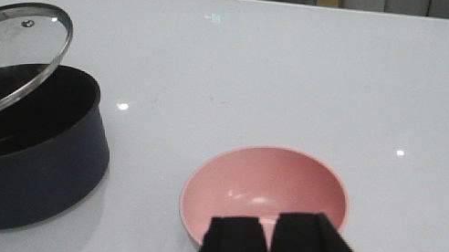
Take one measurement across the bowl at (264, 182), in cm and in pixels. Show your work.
Actual size ≈ 13.0 cm
Edge pixels: (181, 195), (346, 195)
Apparent size = 346 − 181 = 165 px
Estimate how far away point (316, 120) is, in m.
0.551
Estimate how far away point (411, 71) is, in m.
0.656
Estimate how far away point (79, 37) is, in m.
0.764
